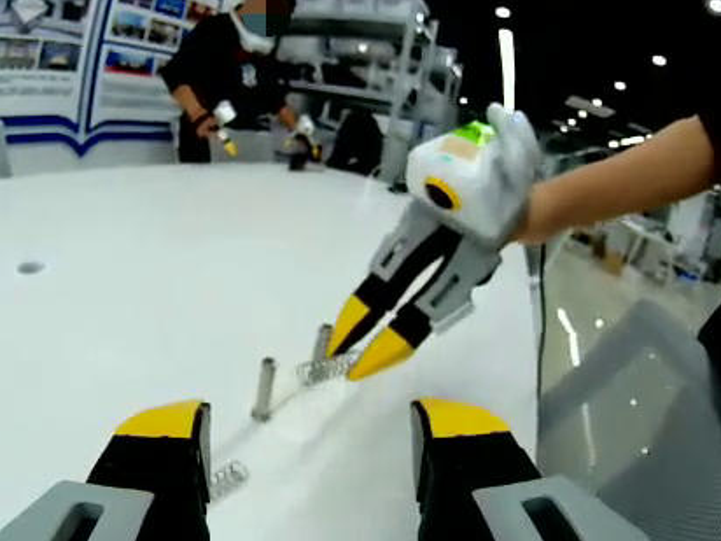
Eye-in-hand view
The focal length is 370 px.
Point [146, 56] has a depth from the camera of 1798 millimetres.
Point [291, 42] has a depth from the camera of 2964 millimetres.
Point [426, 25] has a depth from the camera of 2305 millimetres.
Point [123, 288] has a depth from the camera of 382 millimetres.
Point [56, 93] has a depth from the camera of 1359 millimetres.
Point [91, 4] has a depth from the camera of 1264 millimetres.
